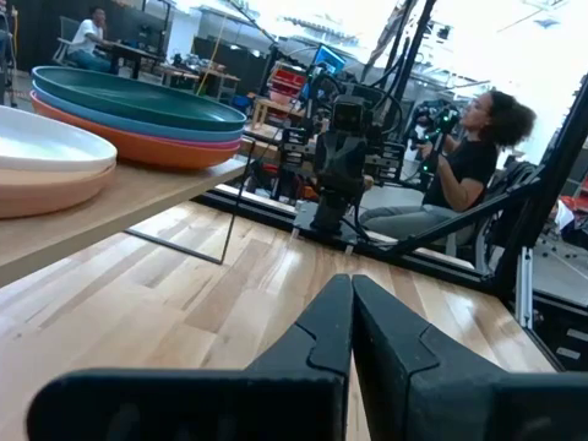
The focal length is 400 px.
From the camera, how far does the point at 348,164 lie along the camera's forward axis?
0.604m

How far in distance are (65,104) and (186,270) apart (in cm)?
25.6

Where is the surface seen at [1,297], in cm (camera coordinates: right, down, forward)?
(-27.1, 7.1, 38.3)

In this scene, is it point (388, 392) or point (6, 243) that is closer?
point (388, 392)

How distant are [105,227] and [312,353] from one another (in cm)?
21.6

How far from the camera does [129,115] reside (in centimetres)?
33.3

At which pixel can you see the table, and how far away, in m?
(169, 294), 0.465 m

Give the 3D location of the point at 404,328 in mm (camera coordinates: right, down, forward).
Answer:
(20, 20, 71)

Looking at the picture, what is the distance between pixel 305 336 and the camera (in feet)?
0.225

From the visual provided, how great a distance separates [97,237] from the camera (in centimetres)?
23.7

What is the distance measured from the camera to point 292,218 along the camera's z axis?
823 mm

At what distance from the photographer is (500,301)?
741 mm

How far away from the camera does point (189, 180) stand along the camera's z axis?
377mm

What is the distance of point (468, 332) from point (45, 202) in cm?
56.4

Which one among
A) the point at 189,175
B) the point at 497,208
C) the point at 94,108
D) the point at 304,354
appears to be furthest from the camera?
the point at 497,208

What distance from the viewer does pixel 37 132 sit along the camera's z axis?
1.054 feet

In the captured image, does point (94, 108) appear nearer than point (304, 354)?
No

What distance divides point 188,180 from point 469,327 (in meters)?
0.475
